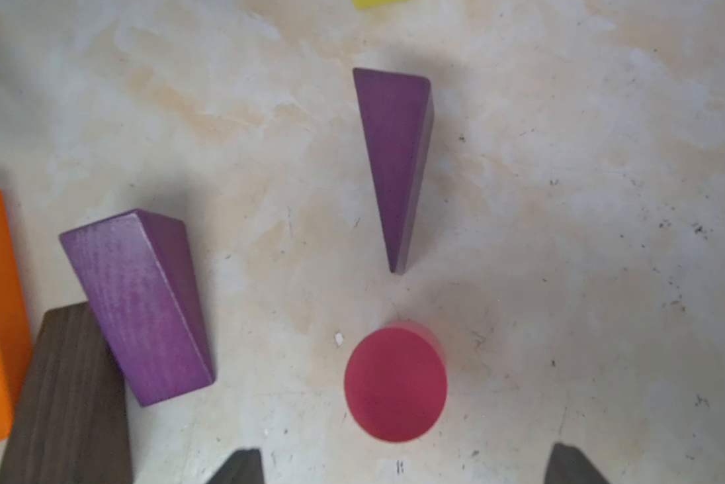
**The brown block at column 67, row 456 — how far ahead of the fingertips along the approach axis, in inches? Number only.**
1.3

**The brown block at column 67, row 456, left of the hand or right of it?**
left

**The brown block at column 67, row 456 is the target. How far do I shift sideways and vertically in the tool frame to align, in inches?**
left: 4.5, then down: 1.9

